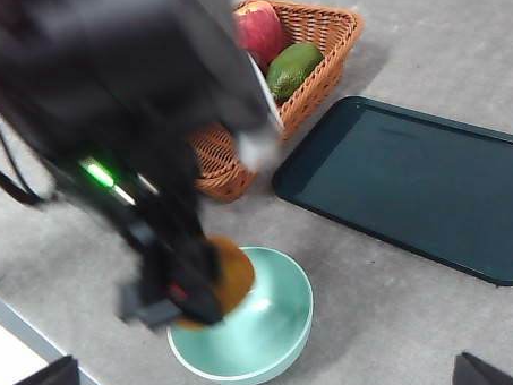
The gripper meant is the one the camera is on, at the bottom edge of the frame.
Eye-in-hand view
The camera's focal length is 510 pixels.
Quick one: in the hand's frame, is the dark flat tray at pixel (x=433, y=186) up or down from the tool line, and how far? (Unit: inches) 2.0 inches down
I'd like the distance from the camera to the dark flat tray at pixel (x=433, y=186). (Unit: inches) 19.4 inches
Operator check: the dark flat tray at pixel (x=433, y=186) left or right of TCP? right
